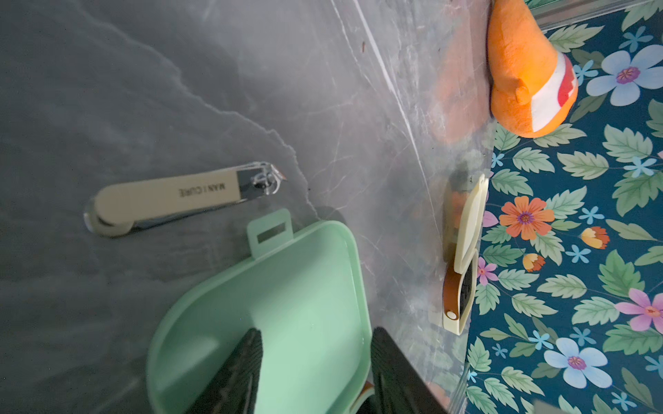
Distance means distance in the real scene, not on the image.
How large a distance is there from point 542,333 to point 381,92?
2.097 ft

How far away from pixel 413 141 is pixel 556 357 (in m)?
0.606

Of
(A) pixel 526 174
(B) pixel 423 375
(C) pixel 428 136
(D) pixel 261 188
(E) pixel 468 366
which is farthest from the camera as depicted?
(E) pixel 468 366

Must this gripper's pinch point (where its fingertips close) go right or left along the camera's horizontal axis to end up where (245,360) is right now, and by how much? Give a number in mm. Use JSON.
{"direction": "left", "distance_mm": 25}

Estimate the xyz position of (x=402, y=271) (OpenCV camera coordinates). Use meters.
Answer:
(0.077, 0.055, 0.217)

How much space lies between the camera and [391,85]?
16.5 cm

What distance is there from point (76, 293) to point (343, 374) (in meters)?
0.150

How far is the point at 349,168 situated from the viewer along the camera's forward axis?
0.141m

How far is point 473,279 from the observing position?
1.308 ft

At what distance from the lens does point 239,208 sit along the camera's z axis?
0.092m

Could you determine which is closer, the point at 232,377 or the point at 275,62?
the point at 232,377

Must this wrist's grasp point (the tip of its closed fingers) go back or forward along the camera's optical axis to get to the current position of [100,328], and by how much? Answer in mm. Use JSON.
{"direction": "back", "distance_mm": 29}

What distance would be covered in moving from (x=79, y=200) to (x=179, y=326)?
0.046 metres

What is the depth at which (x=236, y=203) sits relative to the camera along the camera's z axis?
9.0cm

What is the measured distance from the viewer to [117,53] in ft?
0.204

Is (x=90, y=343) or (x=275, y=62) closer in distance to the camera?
(x=90, y=343)

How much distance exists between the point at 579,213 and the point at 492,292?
22.6 centimetres

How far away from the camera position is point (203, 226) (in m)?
0.083

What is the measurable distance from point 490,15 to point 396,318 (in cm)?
42.8

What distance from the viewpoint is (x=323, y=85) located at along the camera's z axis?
11.7cm

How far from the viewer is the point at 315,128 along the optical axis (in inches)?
4.61

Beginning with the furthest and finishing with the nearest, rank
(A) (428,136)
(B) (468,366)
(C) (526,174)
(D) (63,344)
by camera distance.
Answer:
(B) (468,366), (C) (526,174), (A) (428,136), (D) (63,344)

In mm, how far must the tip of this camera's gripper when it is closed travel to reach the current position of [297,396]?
53

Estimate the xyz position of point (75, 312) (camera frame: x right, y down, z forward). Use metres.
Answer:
(-0.066, 0.026, 0.062)

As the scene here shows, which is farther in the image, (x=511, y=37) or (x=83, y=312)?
(x=511, y=37)

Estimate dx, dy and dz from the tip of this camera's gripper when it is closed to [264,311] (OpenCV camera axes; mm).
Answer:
(-25, -8, 9)

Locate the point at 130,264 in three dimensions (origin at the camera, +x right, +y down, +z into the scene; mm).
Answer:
(-57, 16, 70)
